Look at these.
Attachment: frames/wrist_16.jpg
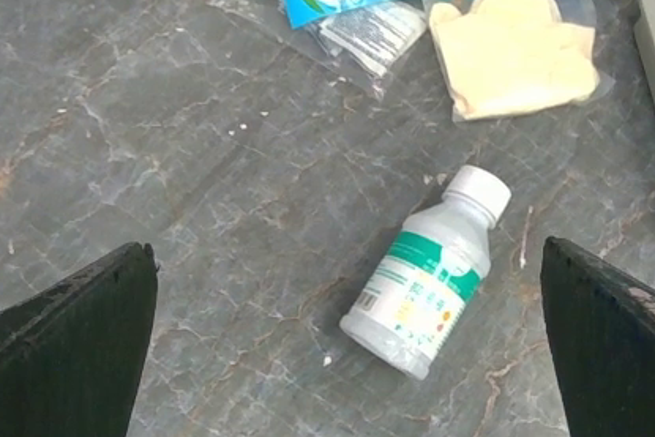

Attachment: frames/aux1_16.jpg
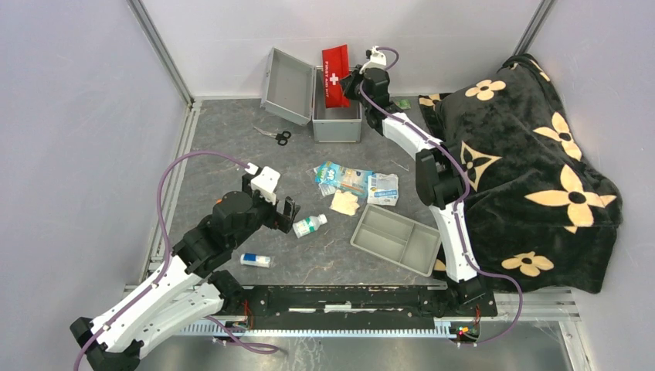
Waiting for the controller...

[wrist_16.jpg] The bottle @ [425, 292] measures 44 mm across.
